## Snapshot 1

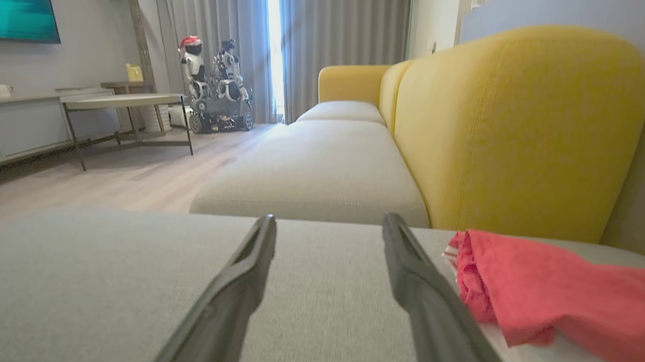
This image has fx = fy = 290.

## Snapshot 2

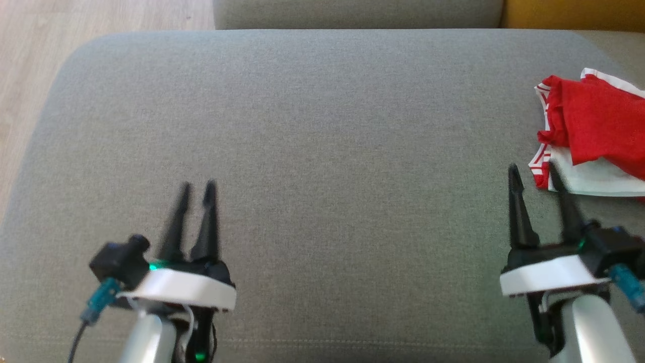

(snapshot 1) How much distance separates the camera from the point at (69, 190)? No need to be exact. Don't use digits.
Five feet
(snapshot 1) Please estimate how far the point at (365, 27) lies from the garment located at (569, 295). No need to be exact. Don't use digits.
Twelve feet
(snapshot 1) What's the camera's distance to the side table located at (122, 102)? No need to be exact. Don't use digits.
Six feet
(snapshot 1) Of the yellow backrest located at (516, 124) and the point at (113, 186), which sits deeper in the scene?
The point at (113, 186)
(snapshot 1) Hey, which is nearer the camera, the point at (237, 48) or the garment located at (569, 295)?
The garment located at (569, 295)
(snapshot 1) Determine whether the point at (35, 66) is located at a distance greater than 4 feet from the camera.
Yes
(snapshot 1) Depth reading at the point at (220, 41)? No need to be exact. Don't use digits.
Twelve feet
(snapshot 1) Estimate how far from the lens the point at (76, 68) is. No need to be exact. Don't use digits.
Eight feet
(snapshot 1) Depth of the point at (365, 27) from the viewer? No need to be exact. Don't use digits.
Eleven feet
